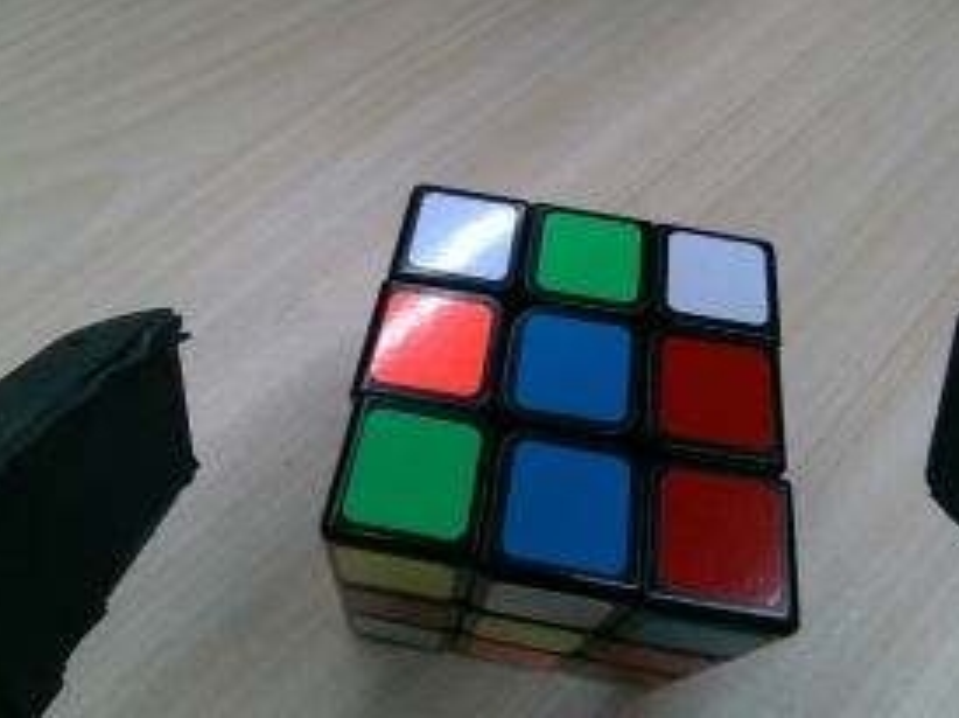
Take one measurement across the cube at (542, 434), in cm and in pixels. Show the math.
Physical size ~ 5.5 cm
Edges: (356, 404), (780, 474)
Apparent size = sqrt((780 - 356)**2 + (474 - 404)**2) = 430 px
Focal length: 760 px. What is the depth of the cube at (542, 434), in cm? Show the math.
Distance from the camera = focal length * physical size / apparent size = 760 * 5.5 / 430 = 9.7 cm
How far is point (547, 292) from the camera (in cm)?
10.8
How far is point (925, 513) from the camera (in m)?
0.153
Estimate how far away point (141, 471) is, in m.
0.077
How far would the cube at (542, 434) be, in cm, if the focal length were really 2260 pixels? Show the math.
Distance from the camera = focal length * physical size / apparent size = 2260 * 5.5 / 430 = 28.9 cm
